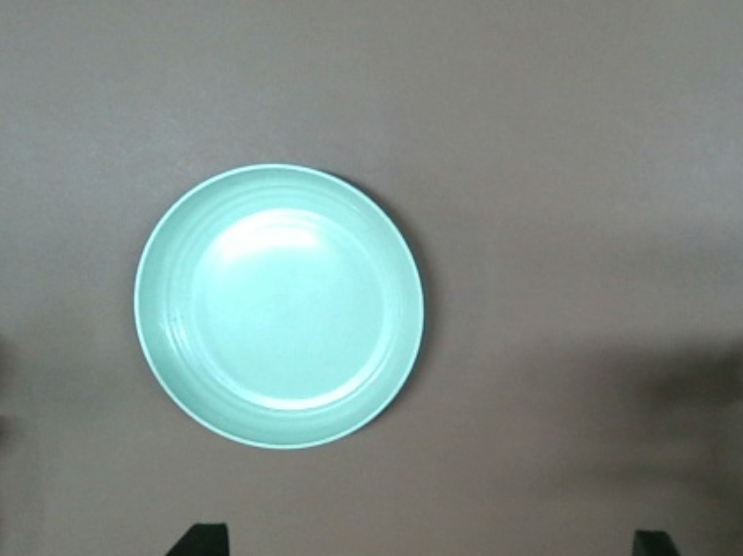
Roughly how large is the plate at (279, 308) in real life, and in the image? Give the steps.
True span ≈ 20.3 cm
Edges: (133, 307), (426, 307)
Apparent span = 426 - 133 = 293 px
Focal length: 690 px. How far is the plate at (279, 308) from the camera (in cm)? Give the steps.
Distance = focal length * true span / apparent span = 690 * 20.3 / 293 = 47.8 cm
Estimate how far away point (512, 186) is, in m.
0.49
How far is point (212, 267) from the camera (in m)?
0.48
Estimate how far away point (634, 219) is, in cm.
49.3
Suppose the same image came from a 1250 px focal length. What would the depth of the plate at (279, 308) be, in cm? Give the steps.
Distance = focal length * true span / apparent span = 1250 * 20.3 / 293 = 86.6 cm
